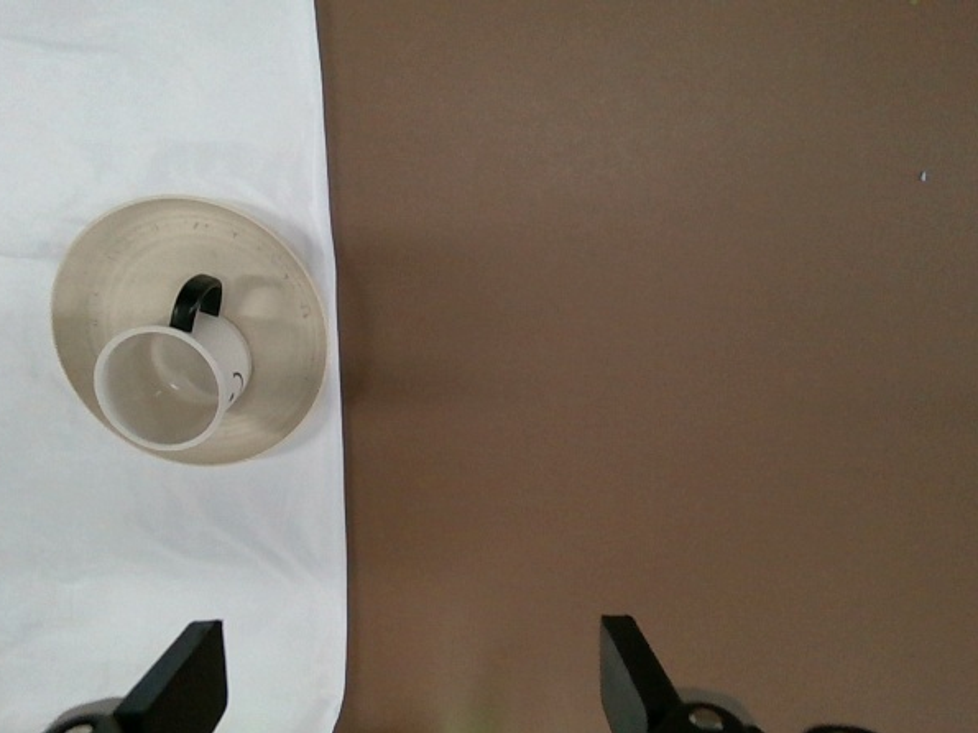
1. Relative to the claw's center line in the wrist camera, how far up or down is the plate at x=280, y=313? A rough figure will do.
9 cm up relative to the gripper axis.
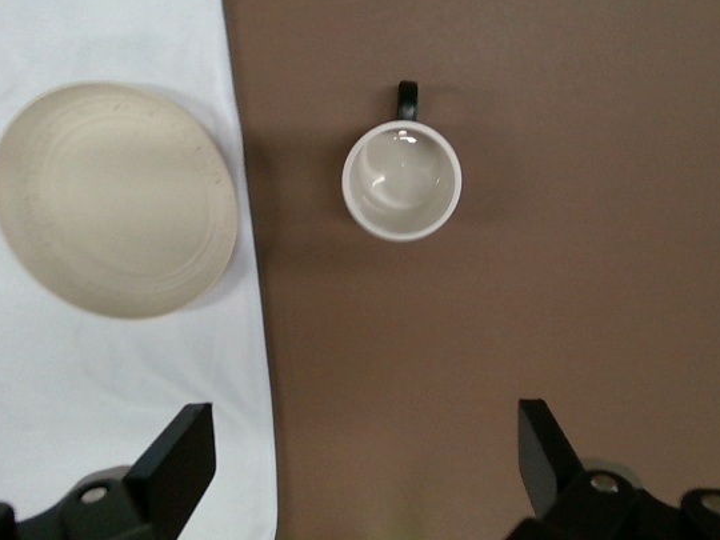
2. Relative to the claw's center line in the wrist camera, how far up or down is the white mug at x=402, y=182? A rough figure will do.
6 cm up relative to the gripper axis.
